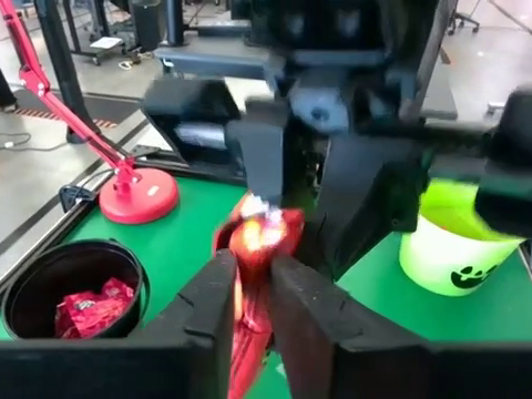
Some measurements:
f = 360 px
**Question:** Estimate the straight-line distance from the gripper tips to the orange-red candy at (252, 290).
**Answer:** Approx. 9 mm

